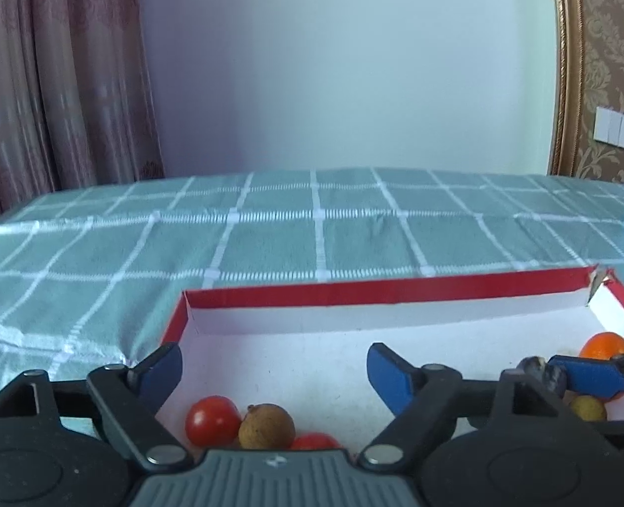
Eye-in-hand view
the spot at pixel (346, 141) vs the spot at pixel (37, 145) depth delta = 374 mm
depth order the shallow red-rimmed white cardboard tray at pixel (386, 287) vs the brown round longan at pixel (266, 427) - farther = The shallow red-rimmed white cardboard tray
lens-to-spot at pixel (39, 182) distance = 697 mm
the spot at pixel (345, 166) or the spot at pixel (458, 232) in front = The spot at pixel (458, 232)
